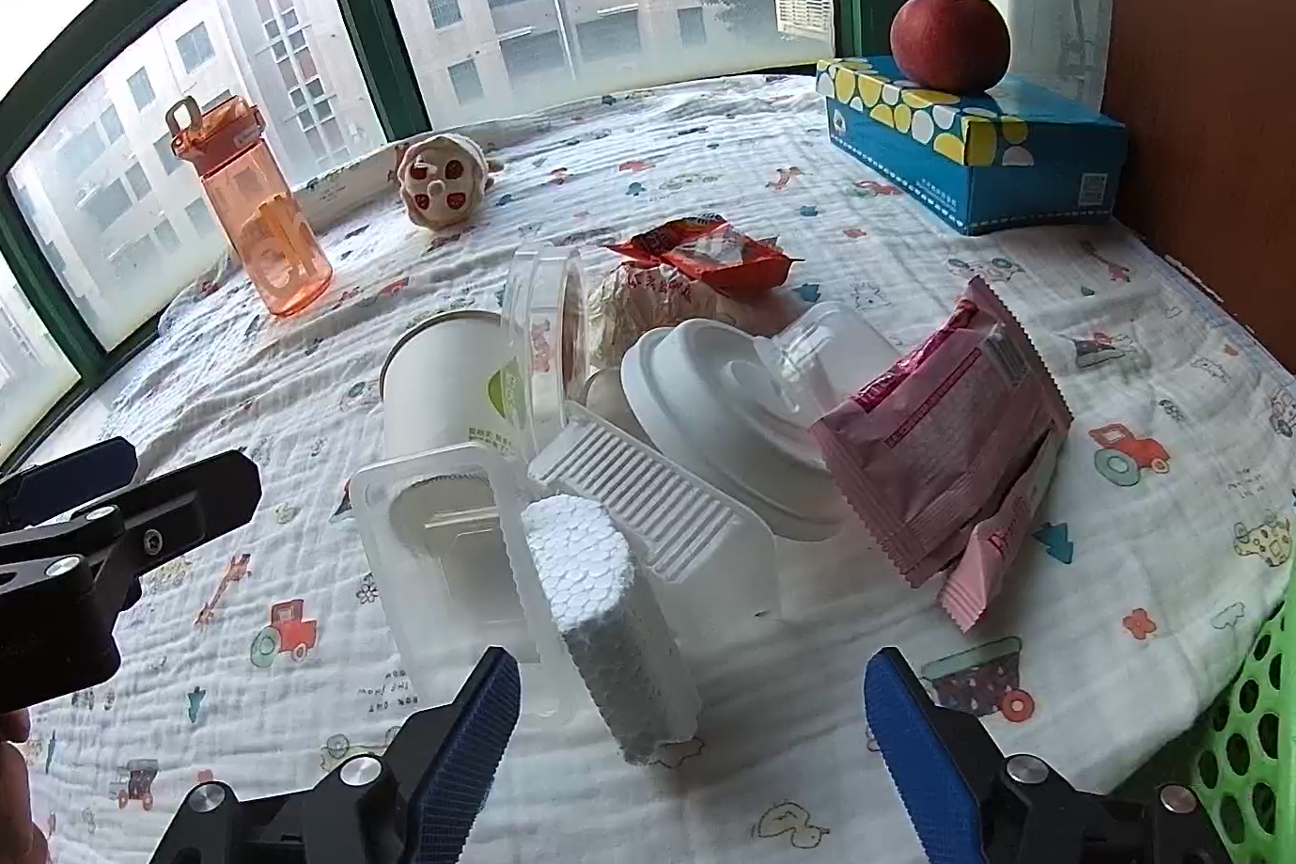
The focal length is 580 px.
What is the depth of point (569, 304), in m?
0.19
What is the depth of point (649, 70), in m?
0.59
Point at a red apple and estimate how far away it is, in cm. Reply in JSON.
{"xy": [951, 42], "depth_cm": 25.7}
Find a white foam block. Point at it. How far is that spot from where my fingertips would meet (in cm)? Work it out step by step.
Where the fingertips would meet: at (691, 667), depth: about 12.9 cm
White foam block: at (606, 619), depth: about 11.9 cm
Forward = object depth - fingertip depth = 11.9 - 12.9 = -1.0 cm
Right of the fingertips: about -1.8 cm
Down from the fingertips: about -1.3 cm
Straight-line distance = sqrt(forward^2 + right^2 + down^2) = sqrt((-1.0)^2 + (-1.8)^2 + (-1.3)^2) = 2.4 cm
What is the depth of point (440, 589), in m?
0.21
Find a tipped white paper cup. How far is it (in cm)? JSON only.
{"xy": [437, 390], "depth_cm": 20.3}
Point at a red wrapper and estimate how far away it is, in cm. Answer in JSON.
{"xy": [703, 249], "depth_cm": 28.4}
